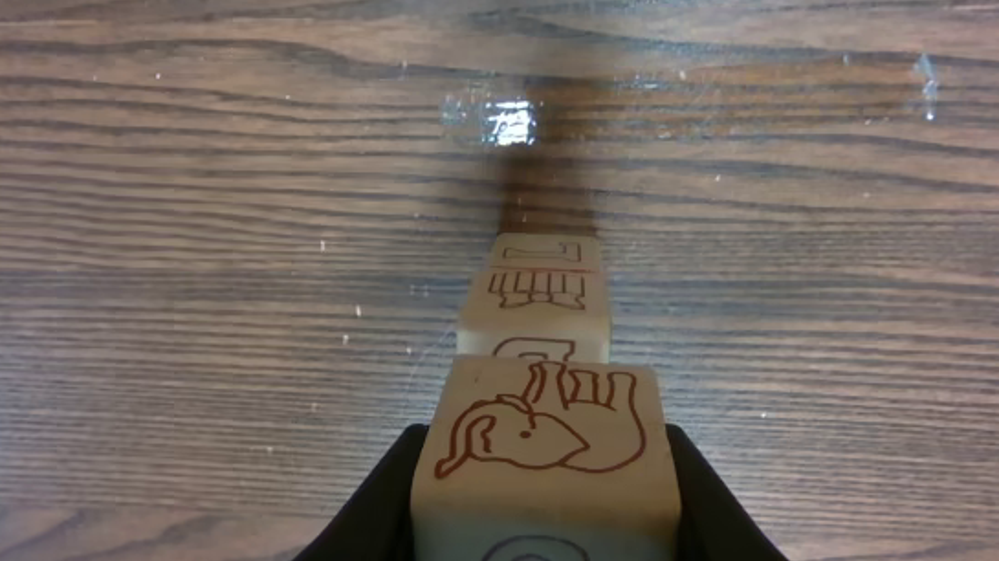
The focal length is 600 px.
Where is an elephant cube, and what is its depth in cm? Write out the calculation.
Location: (545, 484)
Edge pixels: (417, 468), (673, 468)
Apparent size = 673 - 417 = 256 px
Actual size ≈ 3.3 cm
Depth = focal length * actual size / apparent size = 600 * 3.3 / 256 = 7.7 cm
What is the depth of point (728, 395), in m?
0.183
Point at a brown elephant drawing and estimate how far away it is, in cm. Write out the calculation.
Location: (532, 429)
Edge pixels: (457, 421), (636, 414)
Apparent size = sqrt((636 - 457)^2 + (421 - 414)^2) = 179 px
Actual size ≈ 2.5 cm
Depth = focal length * actual size / apparent size = 600 * 2.5 / 179 = 8.4 cm
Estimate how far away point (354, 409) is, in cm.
19.4
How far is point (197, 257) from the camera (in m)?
0.182
